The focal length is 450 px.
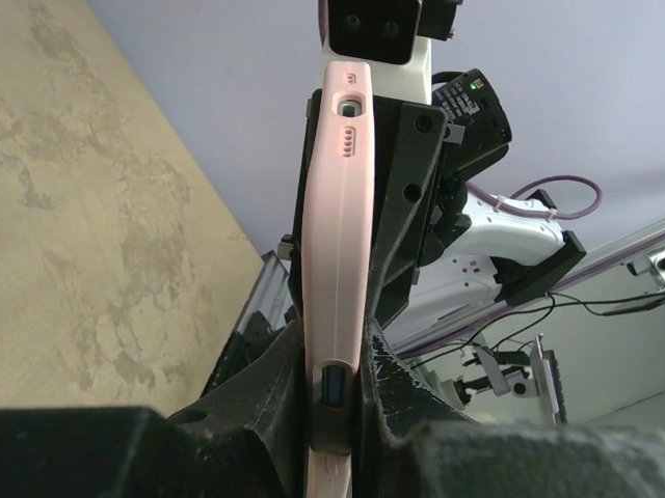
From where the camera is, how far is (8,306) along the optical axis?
0.34 metres

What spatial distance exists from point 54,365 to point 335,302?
1.119 ft

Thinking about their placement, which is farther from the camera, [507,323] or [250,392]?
[507,323]

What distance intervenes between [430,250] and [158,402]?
287mm

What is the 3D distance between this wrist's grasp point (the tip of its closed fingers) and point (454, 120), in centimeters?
18.5

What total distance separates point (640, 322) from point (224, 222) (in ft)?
9.38

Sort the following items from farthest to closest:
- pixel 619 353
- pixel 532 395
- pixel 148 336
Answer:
pixel 619 353, pixel 532 395, pixel 148 336

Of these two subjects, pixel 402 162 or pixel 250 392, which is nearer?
pixel 250 392

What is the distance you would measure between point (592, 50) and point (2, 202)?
782mm

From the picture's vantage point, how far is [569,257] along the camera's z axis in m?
0.48

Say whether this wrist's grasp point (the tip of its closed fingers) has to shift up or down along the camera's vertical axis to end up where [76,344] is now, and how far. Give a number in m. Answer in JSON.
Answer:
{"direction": "down", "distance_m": 0.052}

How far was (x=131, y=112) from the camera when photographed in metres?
0.63

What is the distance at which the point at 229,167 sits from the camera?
2.553 feet

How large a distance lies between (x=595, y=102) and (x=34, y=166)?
2.526 ft

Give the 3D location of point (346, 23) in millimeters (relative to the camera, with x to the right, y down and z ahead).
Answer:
(7, -103, 203)

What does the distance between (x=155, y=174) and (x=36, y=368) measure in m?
0.34

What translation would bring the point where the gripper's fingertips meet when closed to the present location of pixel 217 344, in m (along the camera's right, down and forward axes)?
(-0.141, 0.091, 0.407)

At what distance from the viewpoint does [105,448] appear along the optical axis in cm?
3.2

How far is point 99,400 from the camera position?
366 millimetres

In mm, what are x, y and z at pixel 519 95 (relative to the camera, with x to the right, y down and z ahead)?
(301, -247, 703)

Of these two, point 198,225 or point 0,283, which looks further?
point 198,225

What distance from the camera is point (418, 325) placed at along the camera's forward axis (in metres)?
0.87

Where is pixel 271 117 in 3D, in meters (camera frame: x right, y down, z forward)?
(-0.099, -0.216, 0.742)

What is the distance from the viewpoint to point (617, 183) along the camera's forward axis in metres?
0.75

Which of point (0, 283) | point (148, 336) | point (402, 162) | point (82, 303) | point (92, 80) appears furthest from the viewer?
point (92, 80)

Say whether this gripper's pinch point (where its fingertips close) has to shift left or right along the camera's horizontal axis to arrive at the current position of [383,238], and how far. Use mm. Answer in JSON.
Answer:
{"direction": "right", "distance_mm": 21}

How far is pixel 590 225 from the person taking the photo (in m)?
0.78
